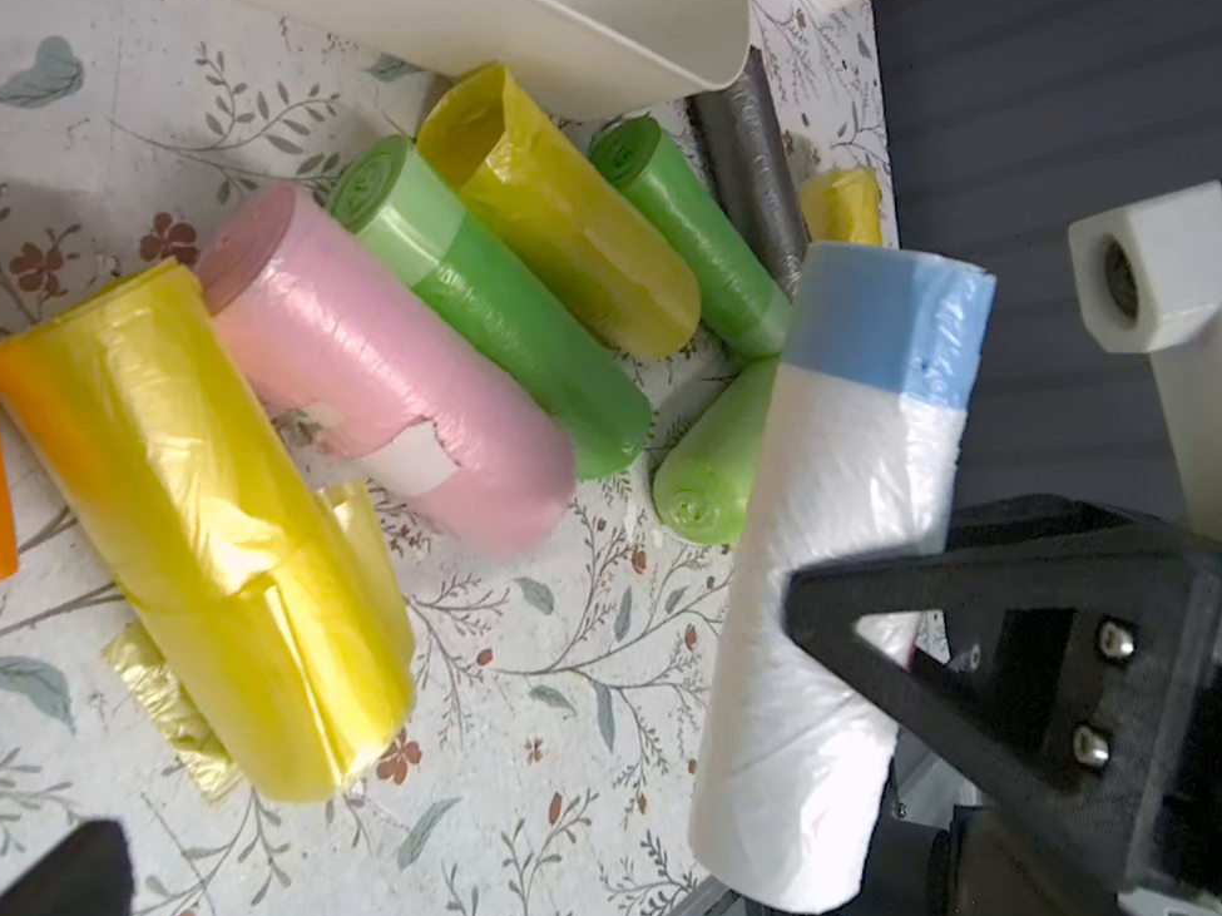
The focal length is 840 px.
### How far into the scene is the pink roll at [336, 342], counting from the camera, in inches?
about 8.8in

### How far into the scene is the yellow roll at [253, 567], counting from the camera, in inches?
about 7.8in

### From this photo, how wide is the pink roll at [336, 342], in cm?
about 4.8cm

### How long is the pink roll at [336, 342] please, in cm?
about 13.4cm

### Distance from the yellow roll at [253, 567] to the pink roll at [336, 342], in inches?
about 2.3in

